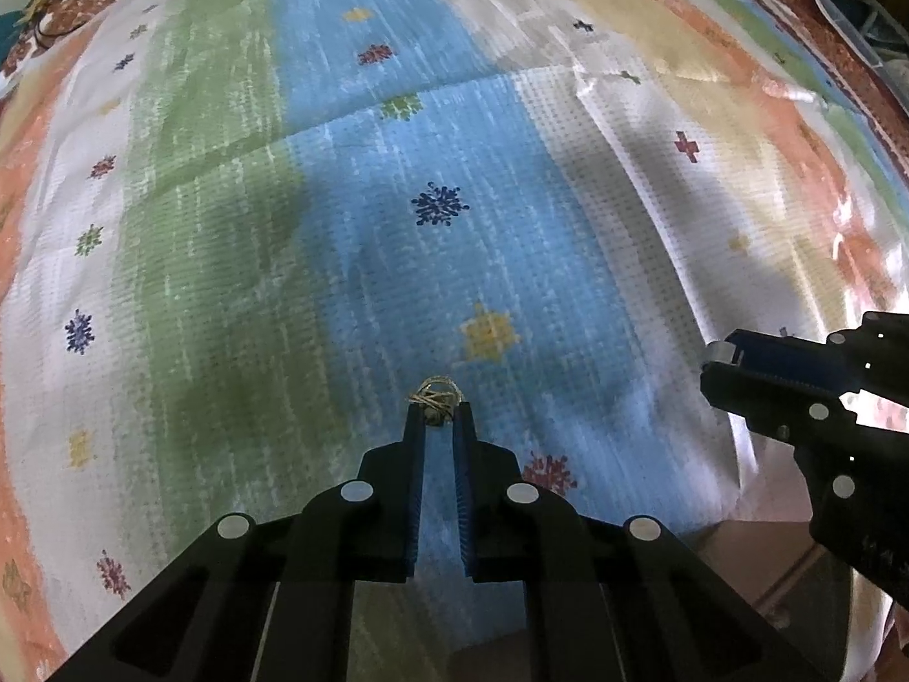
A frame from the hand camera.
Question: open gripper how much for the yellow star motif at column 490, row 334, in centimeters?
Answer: About 1.9 cm, judging by the image.

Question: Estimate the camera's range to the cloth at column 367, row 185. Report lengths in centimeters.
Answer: I'd estimate 16.4 cm.

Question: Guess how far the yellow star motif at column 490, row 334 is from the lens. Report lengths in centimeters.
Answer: Somewhere near 14.7 cm.

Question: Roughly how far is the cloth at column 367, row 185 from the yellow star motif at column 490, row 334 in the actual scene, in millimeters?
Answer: That's roughly 83 mm.

